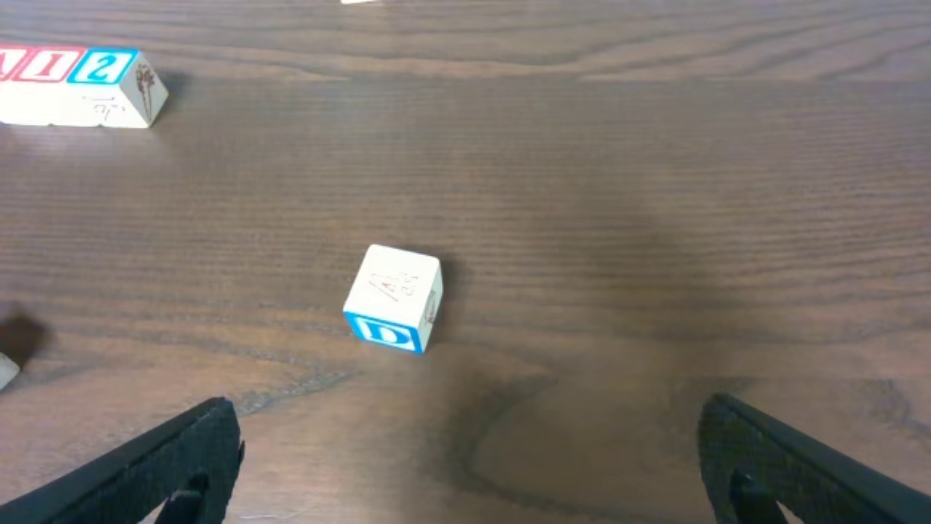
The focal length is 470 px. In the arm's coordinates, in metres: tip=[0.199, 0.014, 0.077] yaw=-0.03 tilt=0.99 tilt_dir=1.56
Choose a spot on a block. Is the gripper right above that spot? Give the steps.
Block: pixel (396, 293)
Going straight down, the gripper lands at: (468, 488)
Error right in the picture ≈ -0.026 m
Error up in the picture ≈ 0.063 m
Picture right, in the arm's axes = (cos(yaw), sin(yaw)) = (cos(-0.03), sin(-0.03)) = (1.000, -0.030)
Picture up, in the arm's axes = (-sin(yaw), cos(yaw)) = (0.030, 1.000)
Move = error right × picture right + error up × picture up = -0.026 × (1.000, -0.030) + 0.063 × (0.030, 1.000) = (-0.024, 0.064) m
Target = tip + move = (0.199, 0.014) + (-0.024, 0.064) = (0.175, 0.078) m
Length of the move = √((-0.024)² + 0.064²) = 0.068 m
Lined up (within 0.02 m)? 0.068 ≥ 0.02, so no
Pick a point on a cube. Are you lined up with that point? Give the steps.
Cube: pixel (69, 86)
Going straight down, the gripper lands at: (468, 488)
Error right in the picture ≈ -0.209 m
Error up in the picture ≈ 0.185 m
Picture right, in the arm's axes = (cos(yaw), sin(yaw)) = (cos(-0.03), sin(-0.03)) = (1.000, -0.030)
Picture up, in the arm's axes = (-sin(yaw), cos(yaw)) = (0.030, 1.000)
Move = error right × picture right + error up × picture up = -0.209 × (1.000, -0.030) + 0.185 × (0.030, 1.000) = (-0.203, 0.191) m
Target = tip + move = (0.199, 0.014) + (-0.203, 0.191) = (-0.004, 0.205) m
Length of the move = √((-0.203)² + 0.191²) = 0.279 m
Lined up (within 0.02 m)? 0.279 ≥ 0.02, so no
